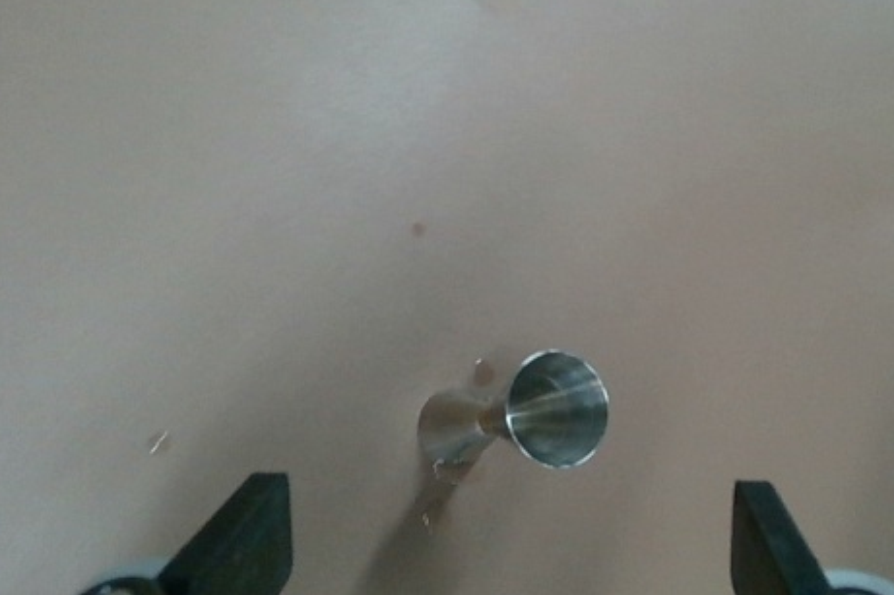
**Need the left-right offset of the small silver jigger wrt the fingertips.**
right by 9 millimeters

**How far forward is the small silver jigger, measured from the fingertips along where the gripper points?**
156 millimeters

